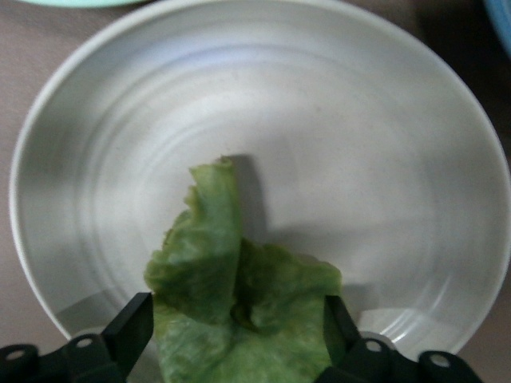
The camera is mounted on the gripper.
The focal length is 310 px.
Left or right of the gripper: the beige plate near (359,159)?
Options: left | right

right

How would the gripper need to translate, in its own coordinates, for its tips to touch the crinkled green lettuce leaf near (239,295)? No need to be exact.

Right 0 cm, up 2 cm, back 2 cm.

